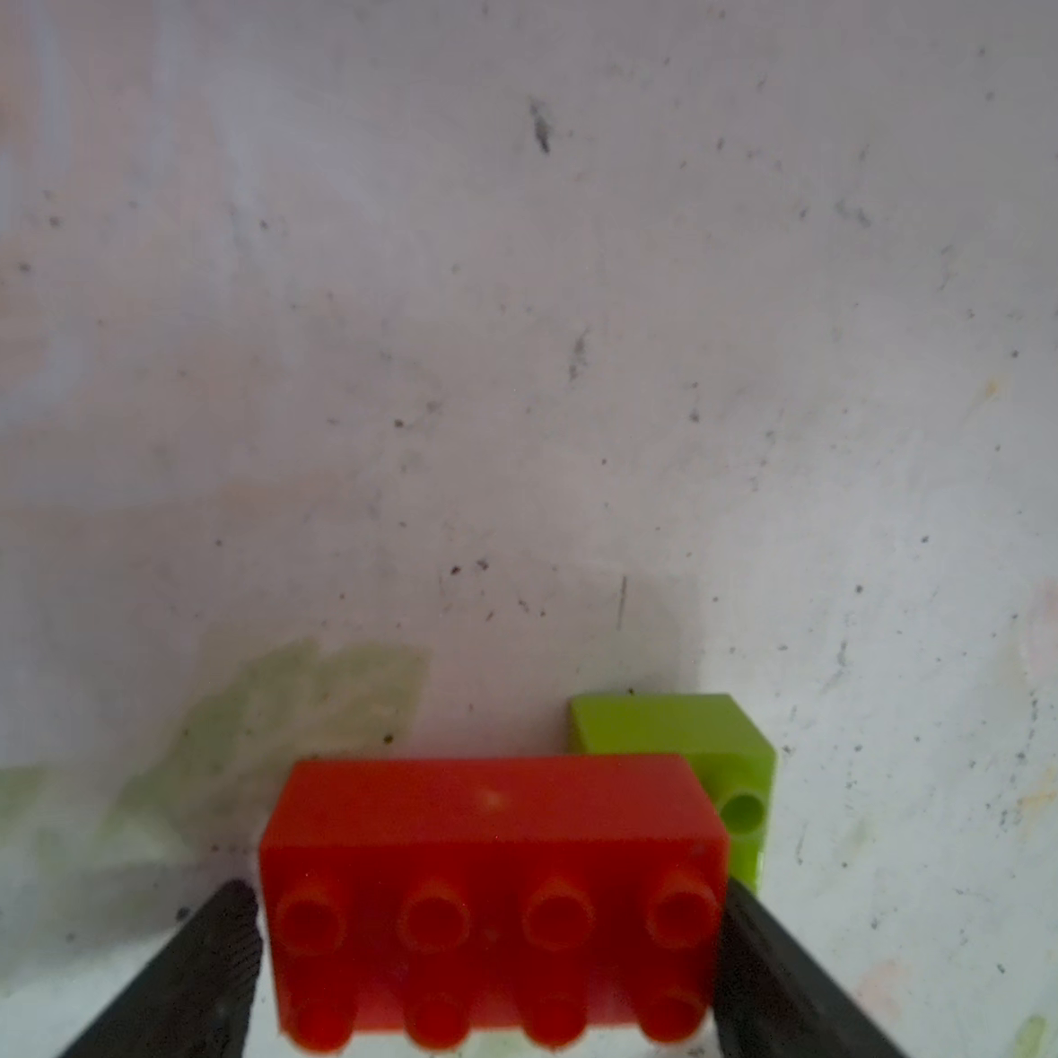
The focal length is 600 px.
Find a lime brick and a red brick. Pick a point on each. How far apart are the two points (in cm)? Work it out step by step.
Lime brick: at (661, 728), depth ≈ 11.1 cm
Red brick: at (493, 829), depth ≈ 8.4 cm
Gap across the image ≈ 3.2 cm
Depth gap = 11.1 - 8.4 = 2.7 cm
Total distance = √(gap across the image² + depth gap²) = √(3.2² + 2.7²) = 4.2 cm
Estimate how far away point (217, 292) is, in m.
0.079
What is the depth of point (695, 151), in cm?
10.0
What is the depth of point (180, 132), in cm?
7.4
